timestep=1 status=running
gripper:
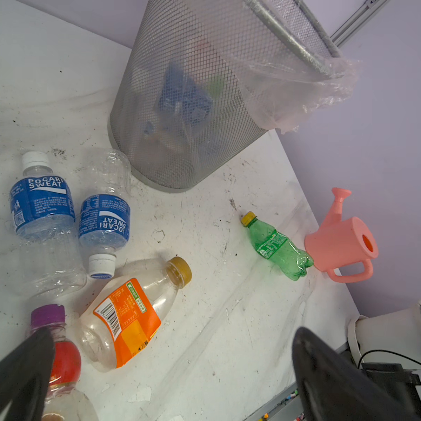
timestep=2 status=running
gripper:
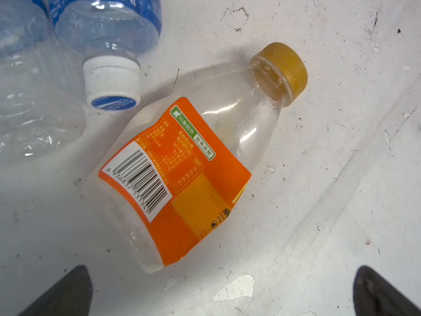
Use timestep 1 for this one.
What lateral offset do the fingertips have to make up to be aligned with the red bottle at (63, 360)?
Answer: 10 centimeters left, more or less.
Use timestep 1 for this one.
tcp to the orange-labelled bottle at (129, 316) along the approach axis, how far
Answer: Something like 14 centimeters.
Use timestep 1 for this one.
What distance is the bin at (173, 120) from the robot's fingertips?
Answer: The bin at (173, 120) is 27 centimeters away.
